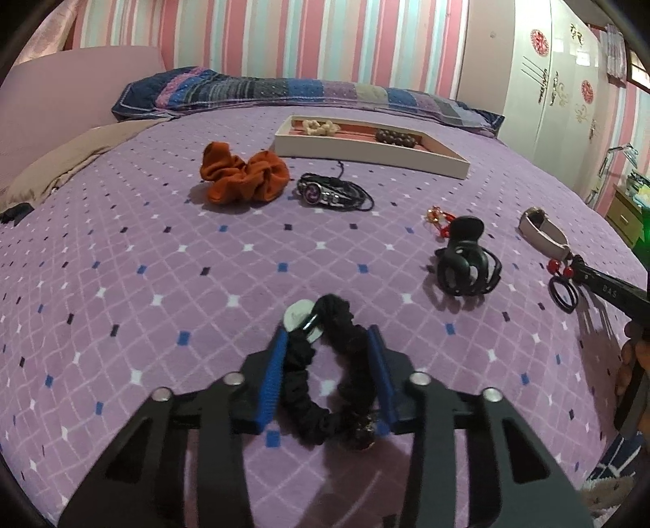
how far past point (378, 376) is the silver disc charm @ (299, 319), depth-wise

4.1 centimeters

Say the depth of the white tray @ (365, 148).

34.9 centimeters

Which is the more distant of point (195, 86) and point (415, 362)?

point (195, 86)

Who's farther from the camera here, point (195, 118) or point (533, 332)?

point (195, 118)

